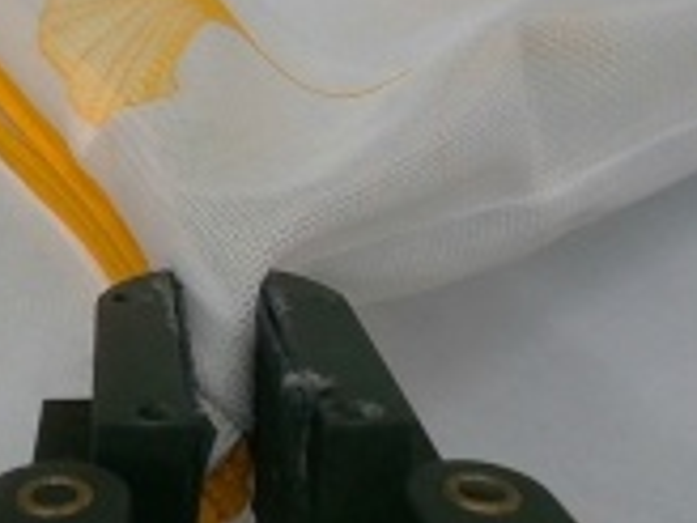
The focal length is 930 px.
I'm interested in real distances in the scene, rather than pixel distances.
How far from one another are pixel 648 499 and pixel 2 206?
12.9 centimetres

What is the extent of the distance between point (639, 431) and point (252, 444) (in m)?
0.087

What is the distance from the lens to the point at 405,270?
147mm

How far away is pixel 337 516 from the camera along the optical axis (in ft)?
0.258

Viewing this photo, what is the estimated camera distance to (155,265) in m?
0.121

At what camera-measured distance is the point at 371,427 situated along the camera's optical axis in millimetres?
78

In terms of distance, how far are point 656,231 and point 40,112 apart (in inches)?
4.47

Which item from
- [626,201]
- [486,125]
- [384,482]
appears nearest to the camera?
[384,482]

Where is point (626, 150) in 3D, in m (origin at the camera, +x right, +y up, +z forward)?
(0.047, 0.019, 0.175)

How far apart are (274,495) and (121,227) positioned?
0.056m

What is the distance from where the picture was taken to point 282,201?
123mm

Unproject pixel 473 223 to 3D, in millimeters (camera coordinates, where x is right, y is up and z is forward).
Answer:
(19, 6, 153)

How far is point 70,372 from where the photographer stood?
168mm

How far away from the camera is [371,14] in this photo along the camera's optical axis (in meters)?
0.213

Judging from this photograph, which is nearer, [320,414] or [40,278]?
[320,414]

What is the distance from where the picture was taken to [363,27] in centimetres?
21.1

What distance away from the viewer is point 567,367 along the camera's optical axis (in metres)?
0.172

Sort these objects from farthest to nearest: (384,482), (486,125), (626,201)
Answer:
1. (626,201)
2. (486,125)
3. (384,482)

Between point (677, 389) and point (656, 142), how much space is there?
43mm

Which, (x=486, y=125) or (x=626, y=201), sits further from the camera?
(x=626, y=201)

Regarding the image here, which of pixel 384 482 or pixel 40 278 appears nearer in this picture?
pixel 384 482

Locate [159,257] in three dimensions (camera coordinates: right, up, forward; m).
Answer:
(-0.025, 0.001, 0.121)

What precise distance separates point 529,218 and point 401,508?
9.5cm
